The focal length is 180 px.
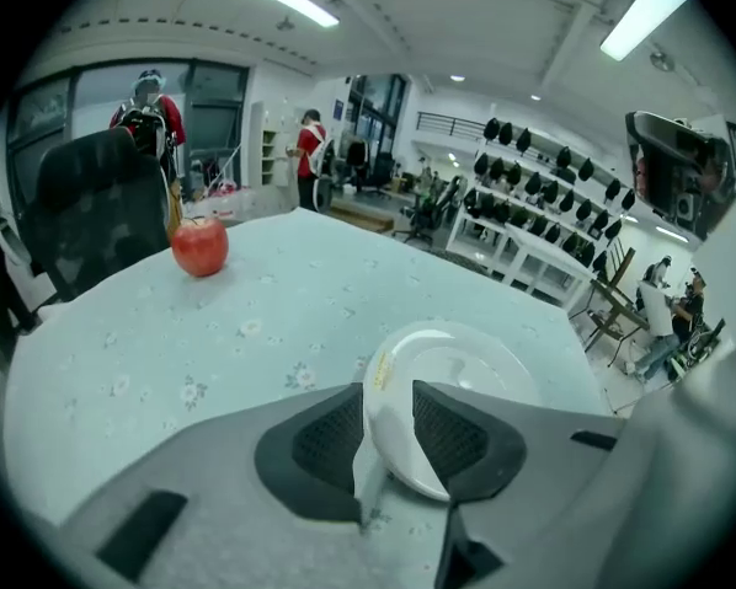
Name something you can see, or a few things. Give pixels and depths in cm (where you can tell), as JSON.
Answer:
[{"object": "plate", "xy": [462, 371]}, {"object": "apple", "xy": [202, 247]}, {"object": "desk", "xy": [291, 308], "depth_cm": 20.3}]

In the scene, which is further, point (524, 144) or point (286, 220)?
point (524, 144)

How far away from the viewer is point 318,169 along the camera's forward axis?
1.837m

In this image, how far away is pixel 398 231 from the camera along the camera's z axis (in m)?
2.848

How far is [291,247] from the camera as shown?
1.031ft

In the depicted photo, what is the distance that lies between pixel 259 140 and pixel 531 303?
11.862 ft

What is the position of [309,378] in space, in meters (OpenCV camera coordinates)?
(-0.049, 0.069, 0.144)

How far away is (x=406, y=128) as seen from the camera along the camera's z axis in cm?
471.5

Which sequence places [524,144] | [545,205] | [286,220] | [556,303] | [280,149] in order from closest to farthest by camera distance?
[286,220], [524,144], [545,205], [556,303], [280,149]

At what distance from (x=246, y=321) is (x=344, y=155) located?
554.6 centimetres

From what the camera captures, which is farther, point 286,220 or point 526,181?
point 526,181

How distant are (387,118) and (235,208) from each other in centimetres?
548.3

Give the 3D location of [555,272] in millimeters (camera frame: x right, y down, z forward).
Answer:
(2825, -333, 2027)

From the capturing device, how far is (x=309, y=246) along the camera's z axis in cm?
32.9

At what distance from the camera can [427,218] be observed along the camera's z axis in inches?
92.75

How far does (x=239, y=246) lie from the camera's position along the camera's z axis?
291 mm

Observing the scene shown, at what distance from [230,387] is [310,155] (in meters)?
2.368

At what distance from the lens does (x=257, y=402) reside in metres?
0.120
